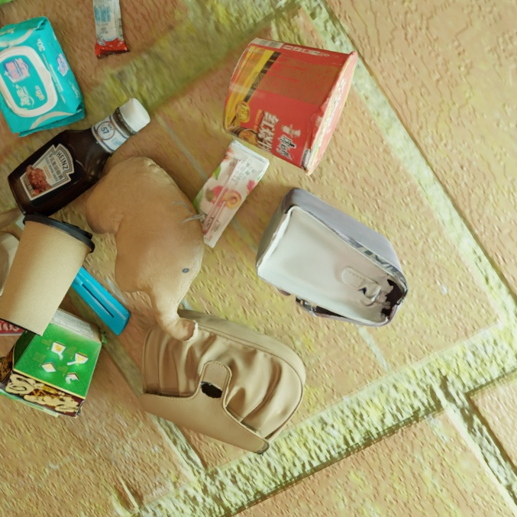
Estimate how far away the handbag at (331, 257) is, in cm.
75.4
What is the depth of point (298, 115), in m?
0.710
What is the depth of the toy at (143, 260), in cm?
82.3
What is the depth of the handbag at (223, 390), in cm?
86.5
